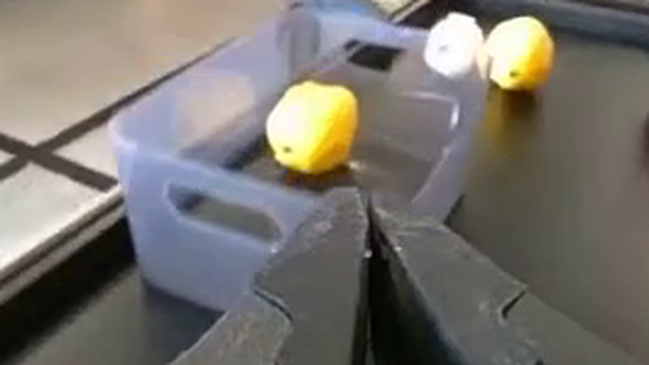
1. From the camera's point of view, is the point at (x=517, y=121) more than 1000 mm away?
no
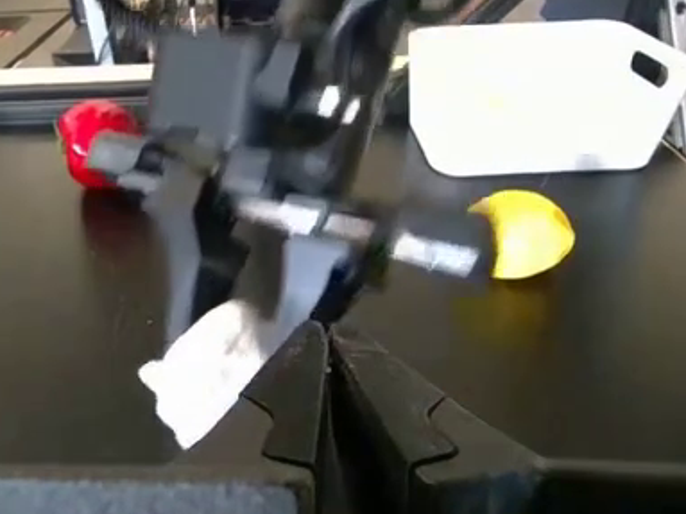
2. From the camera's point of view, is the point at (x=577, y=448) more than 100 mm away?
yes
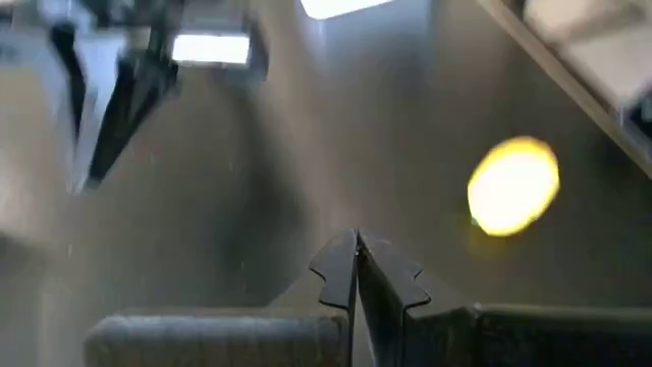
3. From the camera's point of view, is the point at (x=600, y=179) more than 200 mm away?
yes
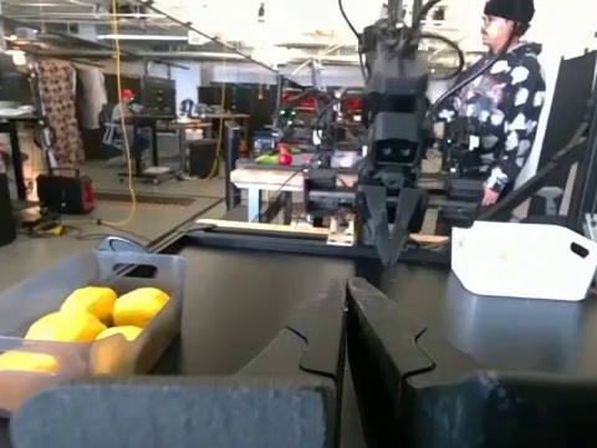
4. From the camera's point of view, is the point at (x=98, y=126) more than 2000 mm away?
yes
